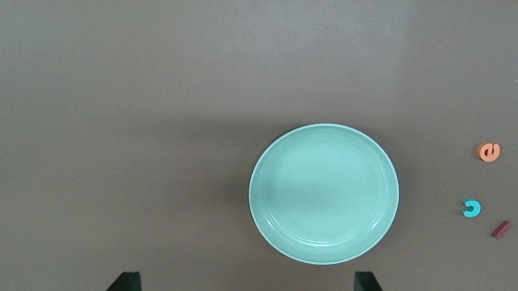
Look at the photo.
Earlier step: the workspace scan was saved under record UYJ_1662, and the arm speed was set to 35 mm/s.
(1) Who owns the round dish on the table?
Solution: The photo cannot show that.
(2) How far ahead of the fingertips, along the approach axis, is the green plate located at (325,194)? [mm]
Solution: Approx. 331 mm.
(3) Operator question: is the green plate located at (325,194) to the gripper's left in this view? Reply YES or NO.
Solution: NO.
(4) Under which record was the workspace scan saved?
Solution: UYJ_1662
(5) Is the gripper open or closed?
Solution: It is open.
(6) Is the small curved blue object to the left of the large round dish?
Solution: No, it is to the right.
